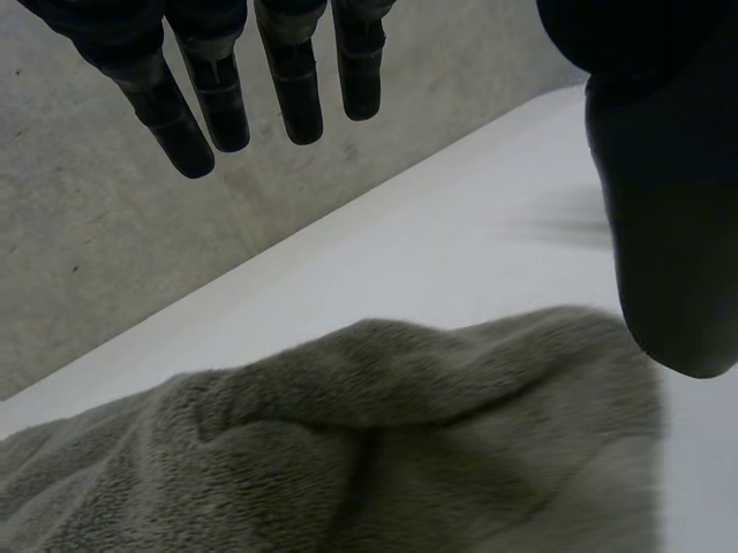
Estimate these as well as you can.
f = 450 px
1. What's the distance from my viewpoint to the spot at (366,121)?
72.4 centimeters.
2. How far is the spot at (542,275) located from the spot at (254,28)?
53.9 centimeters.
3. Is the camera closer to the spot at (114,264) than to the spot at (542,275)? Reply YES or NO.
NO.
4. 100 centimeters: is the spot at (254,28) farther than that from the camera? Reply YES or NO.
NO.
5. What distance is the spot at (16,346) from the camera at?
54.0 centimeters.
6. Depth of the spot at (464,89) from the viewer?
80.7 centimeters.
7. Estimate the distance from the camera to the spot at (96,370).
50.3 centimeters.
